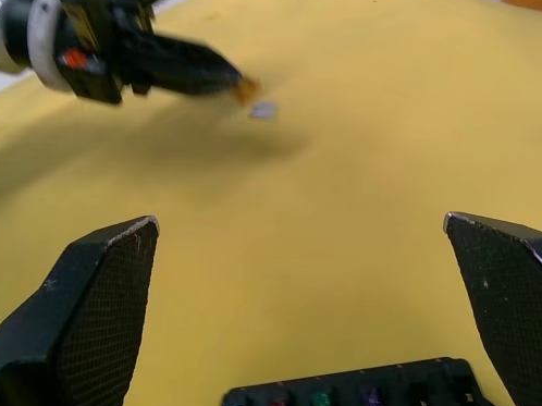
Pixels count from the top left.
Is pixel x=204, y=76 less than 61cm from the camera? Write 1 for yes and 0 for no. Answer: 1
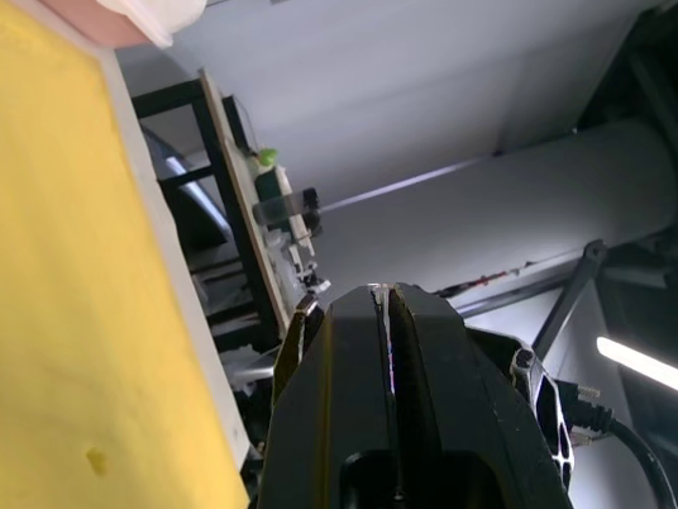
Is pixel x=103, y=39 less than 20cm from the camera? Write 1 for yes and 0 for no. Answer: 0
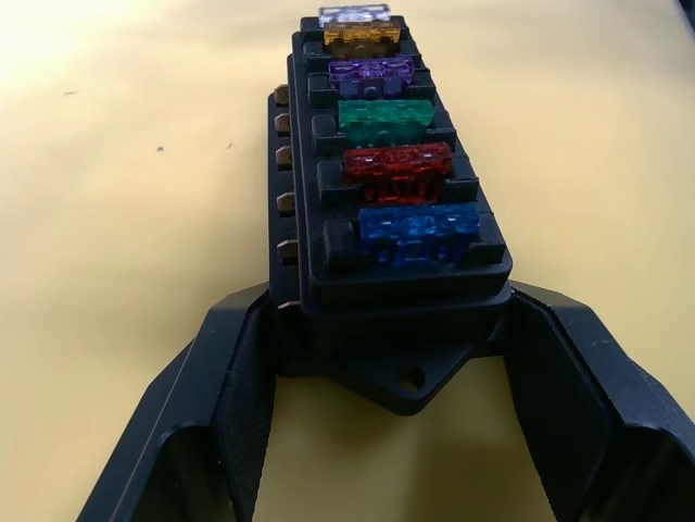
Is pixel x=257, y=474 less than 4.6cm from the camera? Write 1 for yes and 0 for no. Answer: 0
